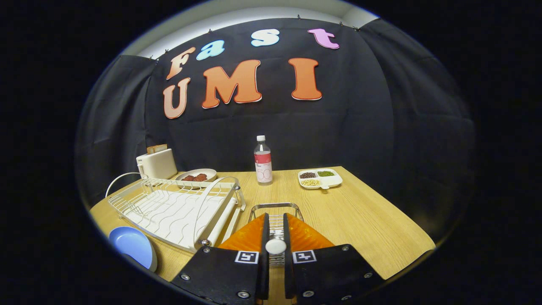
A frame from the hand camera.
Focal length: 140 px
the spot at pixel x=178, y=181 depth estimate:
34.0 centimetres
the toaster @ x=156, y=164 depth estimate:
45.5 centimetres
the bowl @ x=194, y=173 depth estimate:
58.6 centimetres
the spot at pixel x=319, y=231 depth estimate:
21.9 centimetres
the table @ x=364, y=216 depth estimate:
23.7 centimetres
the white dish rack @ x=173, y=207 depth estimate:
28.9 centimetres
